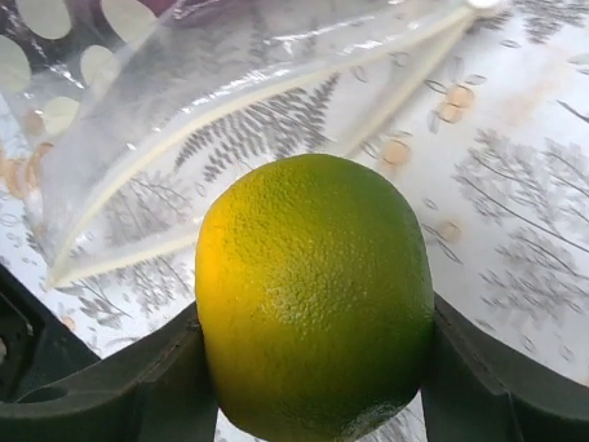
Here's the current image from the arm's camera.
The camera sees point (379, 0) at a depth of 231 mm.
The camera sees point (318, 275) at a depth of 106 mm.
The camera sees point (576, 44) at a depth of 194 mm.
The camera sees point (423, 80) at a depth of 222 mm.
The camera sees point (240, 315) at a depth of 108 mm.
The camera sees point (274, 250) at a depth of 108 mm.
